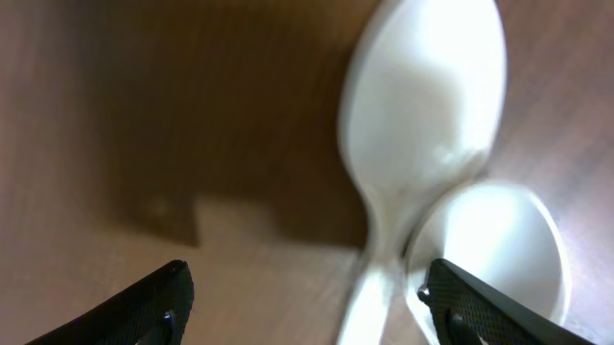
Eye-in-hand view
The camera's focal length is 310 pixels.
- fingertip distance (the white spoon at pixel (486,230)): 57 mm
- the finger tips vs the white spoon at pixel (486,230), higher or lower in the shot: lower
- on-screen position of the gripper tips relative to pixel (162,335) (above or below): above
